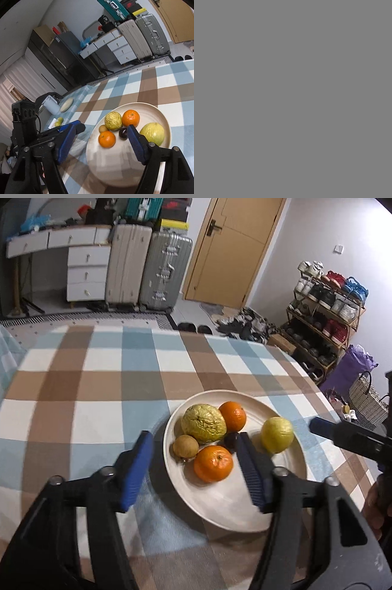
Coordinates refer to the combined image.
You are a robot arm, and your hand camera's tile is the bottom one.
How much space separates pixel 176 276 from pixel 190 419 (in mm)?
1549

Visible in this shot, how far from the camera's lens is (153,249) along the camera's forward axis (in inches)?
43.66

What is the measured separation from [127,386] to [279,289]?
7.786 ft

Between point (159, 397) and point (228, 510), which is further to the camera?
point (159, 397)

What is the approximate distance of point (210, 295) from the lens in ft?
7.078

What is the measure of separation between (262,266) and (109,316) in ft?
6.832

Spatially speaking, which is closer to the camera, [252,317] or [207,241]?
[207,241]

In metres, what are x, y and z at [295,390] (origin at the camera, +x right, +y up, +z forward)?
(0.233, 0.008, 0.393)

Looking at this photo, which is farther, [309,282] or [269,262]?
[269,262]

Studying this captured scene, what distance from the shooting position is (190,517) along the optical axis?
0.521 feet

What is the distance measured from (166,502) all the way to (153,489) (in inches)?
0.71

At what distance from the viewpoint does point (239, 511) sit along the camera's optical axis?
0.171m

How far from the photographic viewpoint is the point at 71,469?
152 millimetres

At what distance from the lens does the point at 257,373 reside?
38.8 cm

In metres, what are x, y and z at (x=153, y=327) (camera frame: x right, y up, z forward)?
(-0.327, 0.507, 1.334)

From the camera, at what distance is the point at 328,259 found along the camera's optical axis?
116.1 cm

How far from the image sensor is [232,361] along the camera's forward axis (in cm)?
39.5
